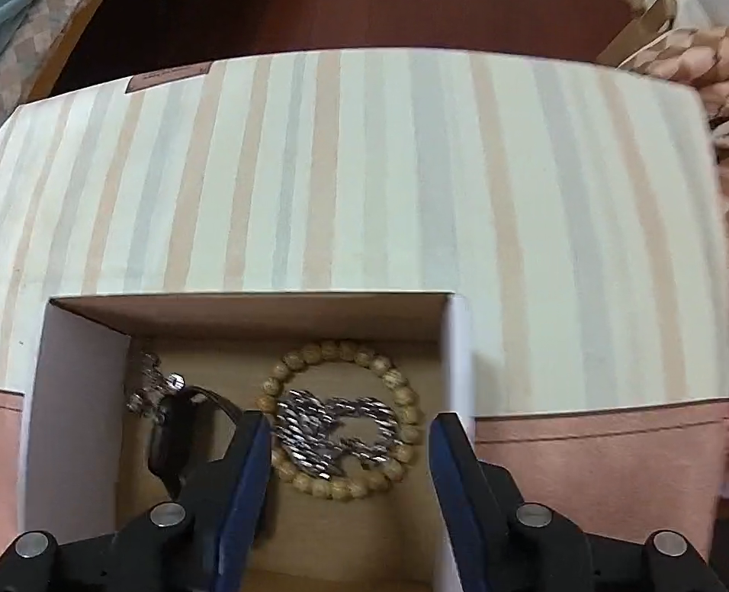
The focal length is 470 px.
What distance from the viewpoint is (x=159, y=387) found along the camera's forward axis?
0.742 feet

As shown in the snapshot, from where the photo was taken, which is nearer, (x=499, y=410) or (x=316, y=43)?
(x=499, y=410)

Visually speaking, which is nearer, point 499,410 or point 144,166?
point 499,410

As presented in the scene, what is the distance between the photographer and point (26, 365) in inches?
9.70

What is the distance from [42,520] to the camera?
0.506ft

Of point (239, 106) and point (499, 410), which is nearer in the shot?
point (499, 410)

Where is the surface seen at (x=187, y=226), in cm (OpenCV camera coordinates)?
(-10.2, -4.0, 25.7)

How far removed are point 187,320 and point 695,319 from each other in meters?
0.252

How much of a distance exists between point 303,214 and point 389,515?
15.8cm

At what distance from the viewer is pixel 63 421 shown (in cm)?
17.8

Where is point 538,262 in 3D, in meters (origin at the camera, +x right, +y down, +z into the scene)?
(0.087, -0.017, 0.224)

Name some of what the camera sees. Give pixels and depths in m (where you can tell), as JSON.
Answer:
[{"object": "open white cardboard box", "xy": [71, 397], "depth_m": 0.186}, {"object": "black watch", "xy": [178, 435], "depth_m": 0.198}, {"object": "table", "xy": [353, 184], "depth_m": 0.250}, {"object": "wooden bead bracelet", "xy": [406, 397]}]

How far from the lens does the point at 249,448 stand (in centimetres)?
9.7

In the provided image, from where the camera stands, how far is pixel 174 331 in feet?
0.700

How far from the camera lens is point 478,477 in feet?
0.286

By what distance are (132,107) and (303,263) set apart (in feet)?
0.644

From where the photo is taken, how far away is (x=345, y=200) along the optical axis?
248 millimetres

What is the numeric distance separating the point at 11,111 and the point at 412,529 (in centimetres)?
58.0
